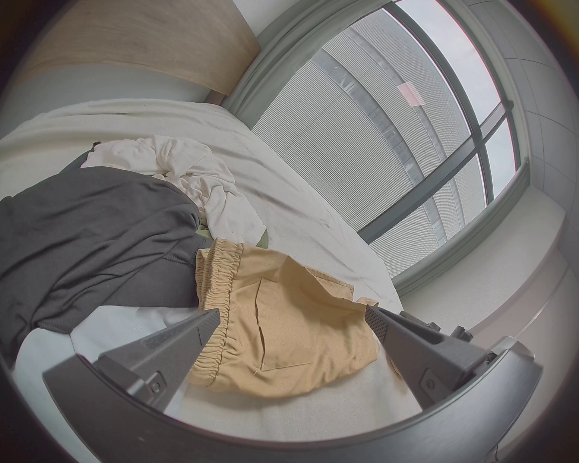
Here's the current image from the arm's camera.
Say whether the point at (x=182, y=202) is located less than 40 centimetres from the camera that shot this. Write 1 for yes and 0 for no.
1
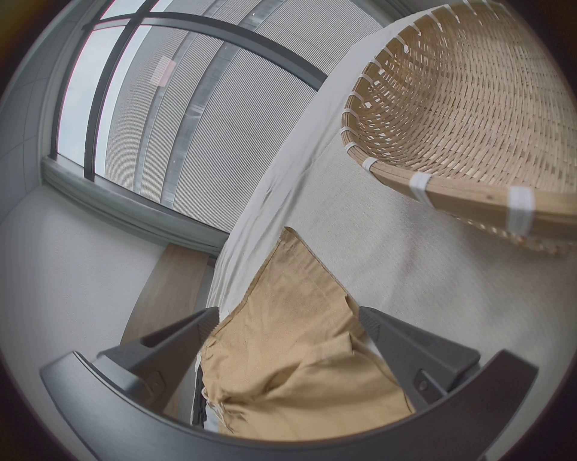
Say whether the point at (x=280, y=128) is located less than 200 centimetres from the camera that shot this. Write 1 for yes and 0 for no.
1
